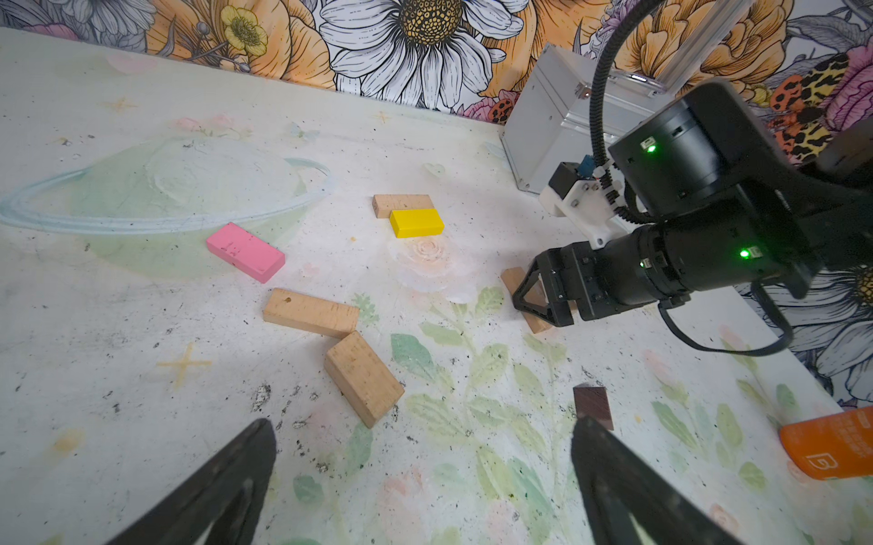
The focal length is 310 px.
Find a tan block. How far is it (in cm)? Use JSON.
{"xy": [371, 388], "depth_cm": 22.5}
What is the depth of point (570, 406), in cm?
30.0
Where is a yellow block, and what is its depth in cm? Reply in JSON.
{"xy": [410, 222], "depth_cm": 36.4}
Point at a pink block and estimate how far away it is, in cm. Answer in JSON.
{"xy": [234, 245], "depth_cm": 27.8}
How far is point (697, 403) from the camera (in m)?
0.353
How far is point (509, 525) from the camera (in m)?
0.227
